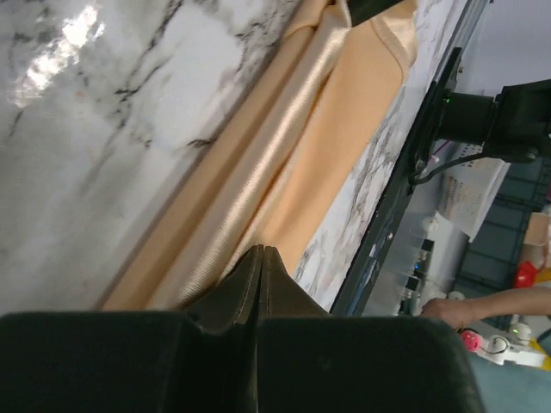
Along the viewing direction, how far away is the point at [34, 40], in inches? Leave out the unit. 2.6
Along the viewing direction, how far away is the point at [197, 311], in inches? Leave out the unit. 3.0
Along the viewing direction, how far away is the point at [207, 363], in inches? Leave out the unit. 1.9
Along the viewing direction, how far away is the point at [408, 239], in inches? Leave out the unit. 24.0
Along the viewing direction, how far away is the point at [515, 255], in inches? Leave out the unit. 83.2
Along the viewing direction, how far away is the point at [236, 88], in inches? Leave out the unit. 4.6
